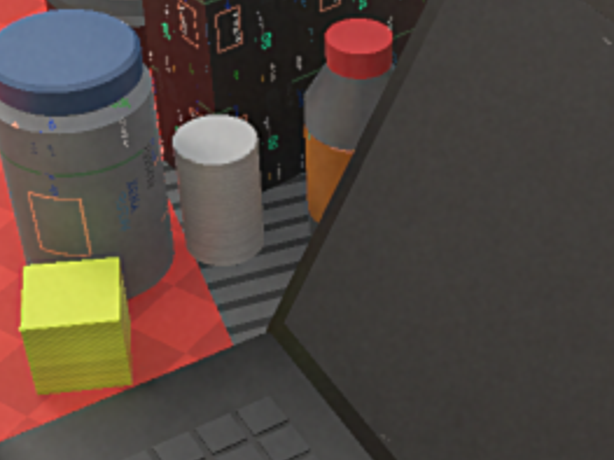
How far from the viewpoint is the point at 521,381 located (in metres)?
0.449

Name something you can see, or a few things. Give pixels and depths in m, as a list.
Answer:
- cube (75, 325): 0.534 m
- cylinder (220, 190): 0.590 m

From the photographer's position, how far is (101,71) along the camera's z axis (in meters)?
0.529

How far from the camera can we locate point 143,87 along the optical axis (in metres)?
0.552

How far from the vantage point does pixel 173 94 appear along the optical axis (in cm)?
64.1
